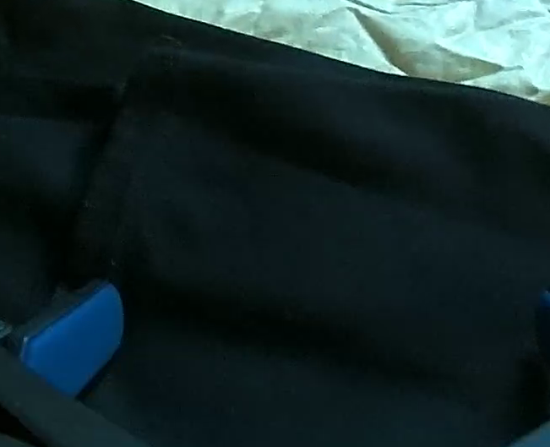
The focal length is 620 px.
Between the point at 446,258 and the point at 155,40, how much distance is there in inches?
4.91

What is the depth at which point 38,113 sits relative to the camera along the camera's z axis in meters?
0.191

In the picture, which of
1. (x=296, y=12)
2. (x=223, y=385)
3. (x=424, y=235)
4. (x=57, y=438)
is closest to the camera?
(x=57, y=438)

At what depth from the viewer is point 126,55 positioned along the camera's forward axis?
0.208 m

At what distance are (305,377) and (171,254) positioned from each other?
0.149ft

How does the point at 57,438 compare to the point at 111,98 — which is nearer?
the point at 57,438

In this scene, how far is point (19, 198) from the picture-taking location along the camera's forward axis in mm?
168

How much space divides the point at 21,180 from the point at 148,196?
1.54 inches

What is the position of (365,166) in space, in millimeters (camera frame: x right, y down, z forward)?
(26, -16, 177)

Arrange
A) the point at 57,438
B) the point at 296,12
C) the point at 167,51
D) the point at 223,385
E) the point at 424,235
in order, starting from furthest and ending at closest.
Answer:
the point at 296,12, the point at 167,51, the point at 424,235, the point at 223,385, the point at 57,438

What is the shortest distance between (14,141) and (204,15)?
9.7 cm

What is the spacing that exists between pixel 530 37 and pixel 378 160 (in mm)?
122

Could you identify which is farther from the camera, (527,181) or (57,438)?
(527,181)

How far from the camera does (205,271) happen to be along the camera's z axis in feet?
0.511

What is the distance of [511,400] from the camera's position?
0.453 feet

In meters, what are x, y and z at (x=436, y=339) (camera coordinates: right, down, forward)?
(0.038, 0.029, 0.148)

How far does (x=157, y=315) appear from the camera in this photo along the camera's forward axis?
0.487 ft

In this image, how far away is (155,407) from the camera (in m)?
0.134

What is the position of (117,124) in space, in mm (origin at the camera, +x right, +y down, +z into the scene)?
(-47, -29, 184)

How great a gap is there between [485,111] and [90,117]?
124 mm

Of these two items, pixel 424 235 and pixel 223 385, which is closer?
pixel 223 385

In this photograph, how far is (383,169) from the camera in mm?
177

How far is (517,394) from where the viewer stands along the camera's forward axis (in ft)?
0.457
